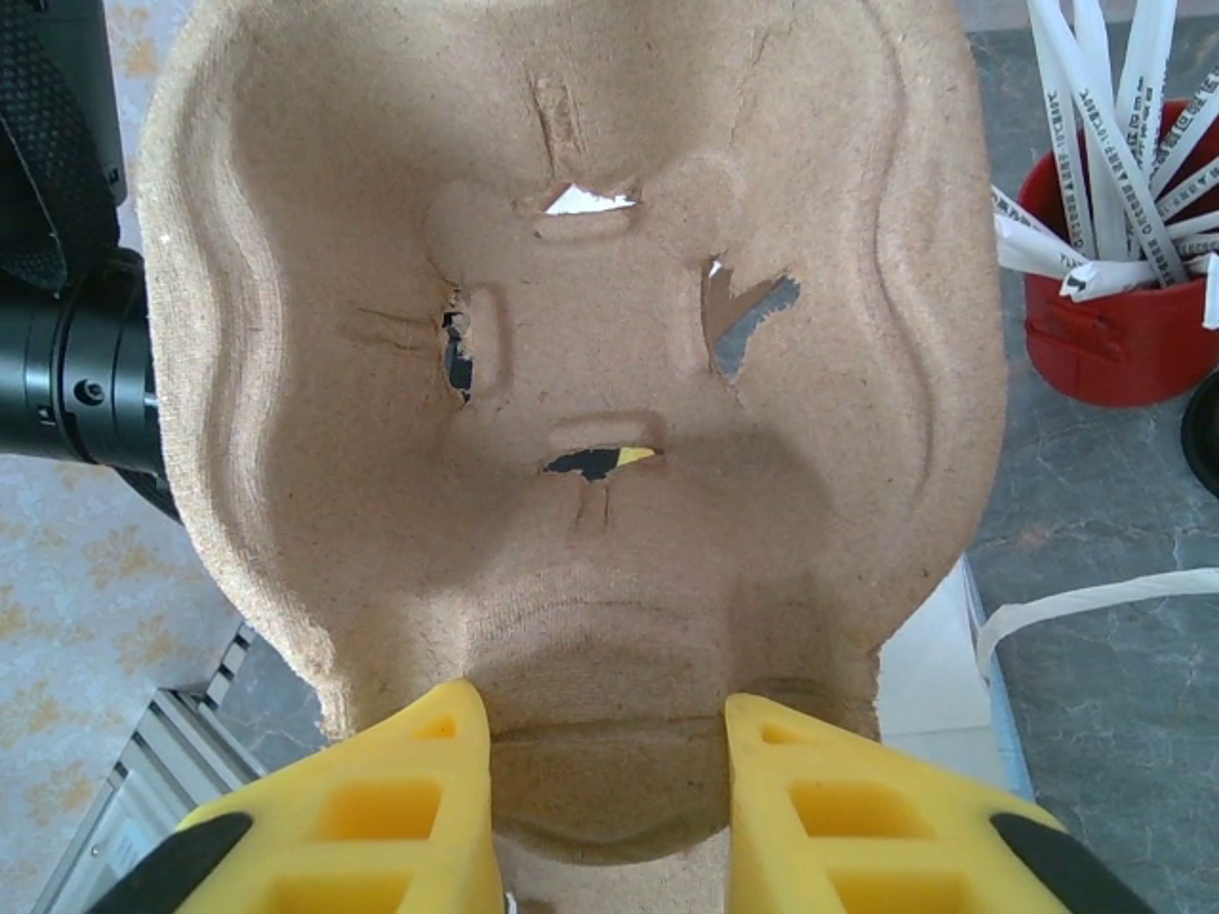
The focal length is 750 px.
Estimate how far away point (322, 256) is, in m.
0.100
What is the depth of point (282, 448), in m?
0.092
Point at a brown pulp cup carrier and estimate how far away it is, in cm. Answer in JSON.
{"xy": [574, 381], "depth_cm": 12.2}
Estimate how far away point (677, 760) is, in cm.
8.8
